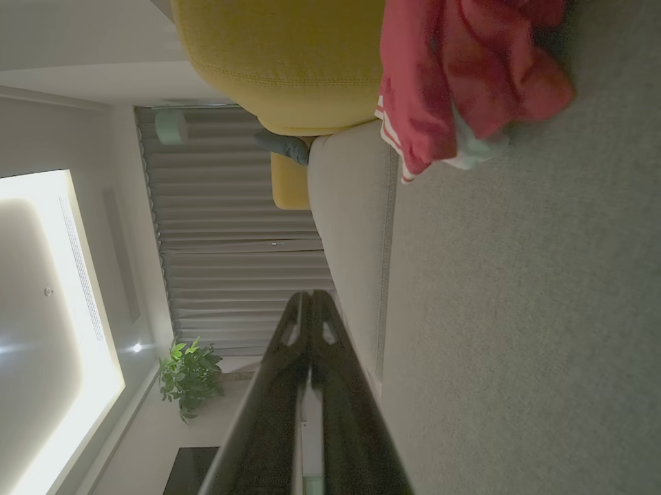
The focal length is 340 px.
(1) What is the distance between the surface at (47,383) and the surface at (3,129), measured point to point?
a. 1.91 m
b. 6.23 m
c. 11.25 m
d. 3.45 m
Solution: a.
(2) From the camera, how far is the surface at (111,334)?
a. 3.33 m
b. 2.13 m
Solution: a.
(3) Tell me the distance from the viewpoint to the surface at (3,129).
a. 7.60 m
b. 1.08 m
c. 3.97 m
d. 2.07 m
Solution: d.
